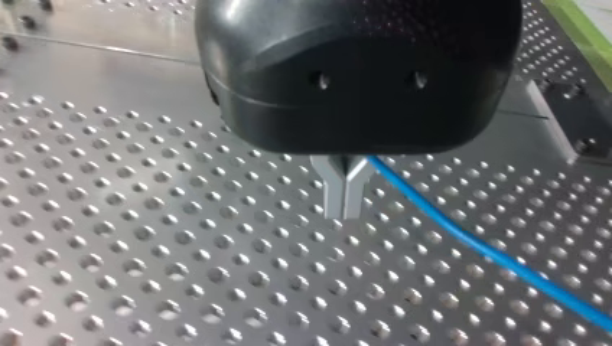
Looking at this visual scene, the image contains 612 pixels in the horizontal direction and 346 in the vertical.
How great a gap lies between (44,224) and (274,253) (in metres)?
0.116

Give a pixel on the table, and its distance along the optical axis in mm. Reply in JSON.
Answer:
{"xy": [146, 238], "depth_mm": 226}

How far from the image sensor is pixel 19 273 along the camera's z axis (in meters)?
0.202

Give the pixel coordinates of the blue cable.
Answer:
(492, 255)

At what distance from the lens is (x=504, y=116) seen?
0.358 metres

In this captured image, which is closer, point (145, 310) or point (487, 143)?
point (145, 310)

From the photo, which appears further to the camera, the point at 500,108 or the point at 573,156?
the point at 500,108

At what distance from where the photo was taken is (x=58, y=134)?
262 millimetres

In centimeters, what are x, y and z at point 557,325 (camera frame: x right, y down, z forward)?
(13.1, 7.3, 23.3)

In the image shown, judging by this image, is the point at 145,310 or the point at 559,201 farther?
the point at 559,201

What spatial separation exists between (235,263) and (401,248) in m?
0.093

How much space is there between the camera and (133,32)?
34.7cm

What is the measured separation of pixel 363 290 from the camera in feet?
0.745

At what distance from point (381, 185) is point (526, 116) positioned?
0.545 feet

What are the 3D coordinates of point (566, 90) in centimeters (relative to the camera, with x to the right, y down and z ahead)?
(22.9, -8.7, 39.4)

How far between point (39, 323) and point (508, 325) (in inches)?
8.83

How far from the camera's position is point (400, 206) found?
0.272 m

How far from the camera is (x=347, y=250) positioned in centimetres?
24.2

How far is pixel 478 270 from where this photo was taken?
24.9cm
